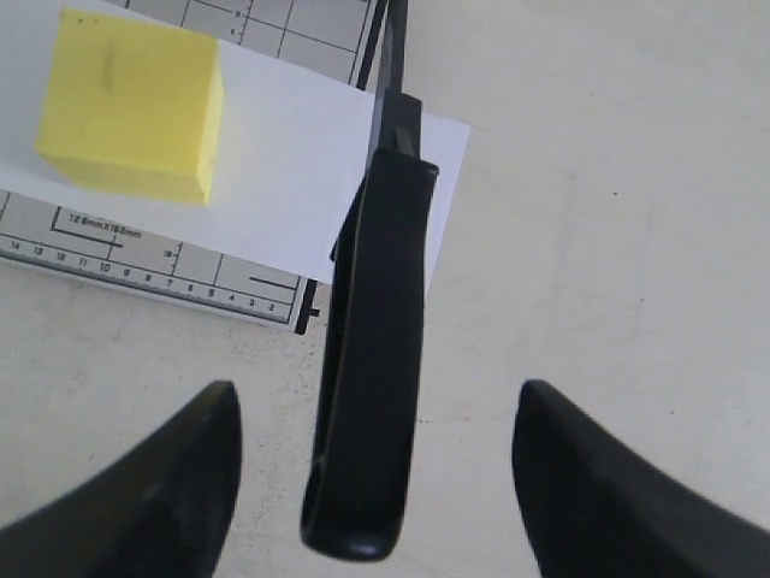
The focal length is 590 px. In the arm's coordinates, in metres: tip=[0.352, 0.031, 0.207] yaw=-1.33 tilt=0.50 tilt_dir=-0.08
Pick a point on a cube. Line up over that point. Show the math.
Cube: at (132, 111)
Where the gripper would land: (380, 421)
Error right in the picture ≈ -0.078 m
Error up in the picture ≈ 0.103 m
Picture right, in the arm's axes = (cos(yaw), sin(yaw)) = (cos(-1.33), sin(-1.33)) = (0.238, -0.971)
Picture up, in the arm's axes = (-sin(yaw), cos(yaw)) = (0.971, 0.238)
Move = error right · picture right + error up · picture up = -0.078 · (0.238, -0.971) + 0.103 · (0.971, 0.238) = (0.081, 0.100) m
Target = tip + move = (0.352, 0.031) + (0.081, 0.100) = (0.433, 0.131) m
Length of the move = √(0.081² + 0.100²) = 0.129 m
Lined up already (within 0.02 m)? 0.129 ≥ 0.02, so no
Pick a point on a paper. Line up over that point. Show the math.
Paper: at (295, 125)
Where the gripper would land: (380, 421)
Error right in the picture ≈ -0.012 m
Error up in the picture ≈ 0.123 m
Picture right, in the arm's axes = (cos(yaw), sin(yaw)) = (cos(-1.33), sin(-1.33)) = (0.238, -0.971)
Picture up, in the arm's axes = (-sin(yaw), cos(yaw)) = (0.971, 0.238)
Move = error right · picture right + error up · picture up = -0.012 · (0.238, -0.971) + 0.123 · (0.971, 0.238) = (0.117, 0.041) m
Target = tip + move = (0.352, 0.031) + (0.117, 0.041) = (0.469, 0.072) m
Length of the move = √(0.117² + 0.041²) = 0.124 m
Lined up already (within 0.02 m)? 0.124 ≥ 0.02, so no
